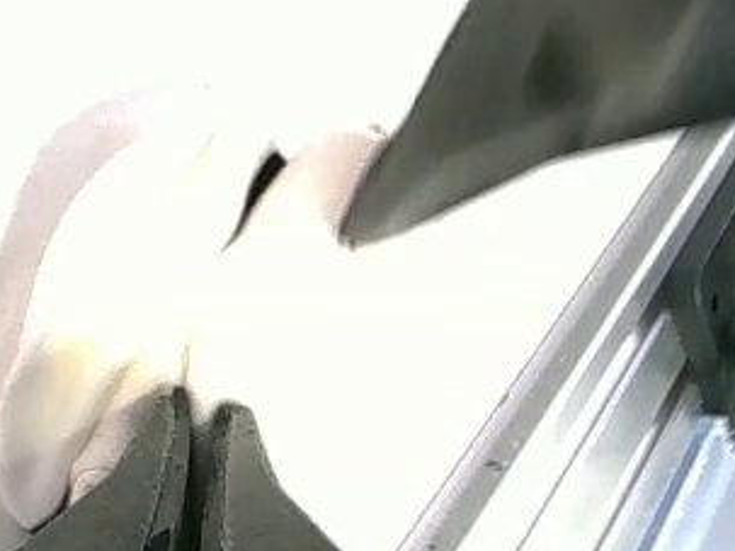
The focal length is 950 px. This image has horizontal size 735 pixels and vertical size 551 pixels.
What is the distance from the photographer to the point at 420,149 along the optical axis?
11.2 cm

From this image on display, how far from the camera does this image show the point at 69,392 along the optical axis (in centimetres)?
13.9

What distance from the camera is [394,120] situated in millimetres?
217

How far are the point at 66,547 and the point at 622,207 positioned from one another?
243 mm

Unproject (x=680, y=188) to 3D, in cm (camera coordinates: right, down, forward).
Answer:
(10.2, -2.8, 32.9)

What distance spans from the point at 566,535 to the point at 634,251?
0.301ft

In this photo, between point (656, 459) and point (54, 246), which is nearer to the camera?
point (54, 246)

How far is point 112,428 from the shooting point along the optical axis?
0.142 meters

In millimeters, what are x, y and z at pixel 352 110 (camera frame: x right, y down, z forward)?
(-4, -35, 206)

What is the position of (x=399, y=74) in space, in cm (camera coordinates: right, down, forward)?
(0.7, -4.5, 21.9)

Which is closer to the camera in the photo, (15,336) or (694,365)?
(15,336)

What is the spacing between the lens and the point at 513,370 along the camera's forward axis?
249 millimetres

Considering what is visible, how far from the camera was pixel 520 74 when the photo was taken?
88 mm

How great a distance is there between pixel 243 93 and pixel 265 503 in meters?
0.102

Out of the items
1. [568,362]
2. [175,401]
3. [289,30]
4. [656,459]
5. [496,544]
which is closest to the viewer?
[175,401]

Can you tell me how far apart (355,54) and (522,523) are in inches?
4.88

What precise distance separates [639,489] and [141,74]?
201 millimetres

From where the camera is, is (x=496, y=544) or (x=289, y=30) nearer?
(x=289, y=30)

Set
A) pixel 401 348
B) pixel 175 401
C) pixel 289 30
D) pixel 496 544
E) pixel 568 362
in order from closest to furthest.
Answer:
pixel 175 401
pixel 289 30
pixel 401 348
pixel 496 544
pixel 568 362

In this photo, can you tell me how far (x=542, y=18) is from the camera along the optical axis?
0.268 ft

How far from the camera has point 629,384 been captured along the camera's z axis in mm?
292

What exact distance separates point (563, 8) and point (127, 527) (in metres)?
0.061

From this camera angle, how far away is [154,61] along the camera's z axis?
166 mm
